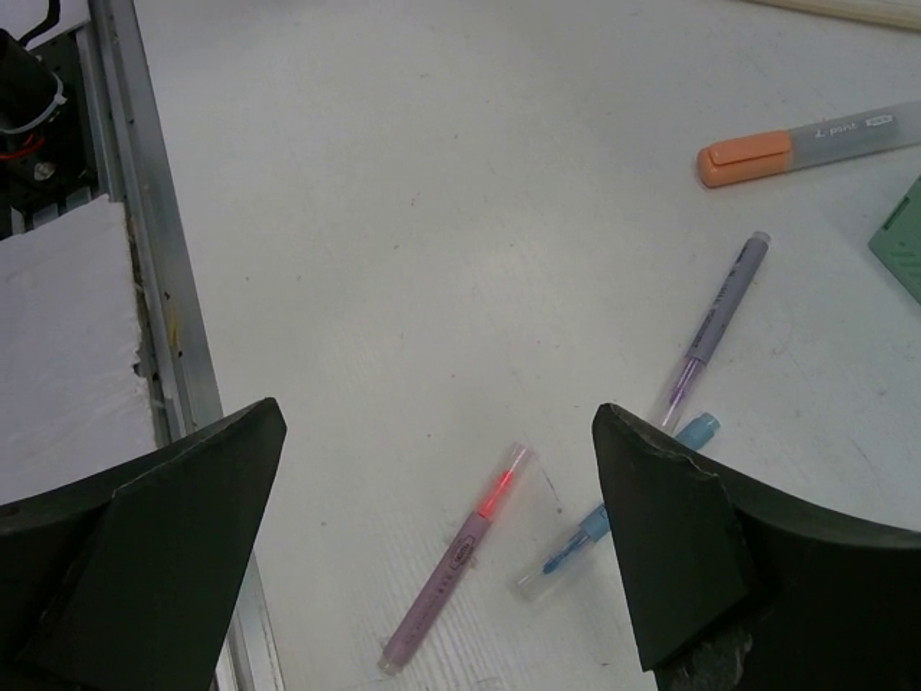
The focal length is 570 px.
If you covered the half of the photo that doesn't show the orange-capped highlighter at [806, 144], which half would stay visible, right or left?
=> right
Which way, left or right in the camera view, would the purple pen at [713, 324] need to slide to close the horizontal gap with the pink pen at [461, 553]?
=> left
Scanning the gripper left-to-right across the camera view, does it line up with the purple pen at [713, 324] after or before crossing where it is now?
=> after
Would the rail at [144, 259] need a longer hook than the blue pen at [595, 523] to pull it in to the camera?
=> yes
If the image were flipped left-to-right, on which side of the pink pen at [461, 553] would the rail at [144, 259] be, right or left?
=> right
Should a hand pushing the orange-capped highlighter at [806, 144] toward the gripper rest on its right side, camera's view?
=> yes
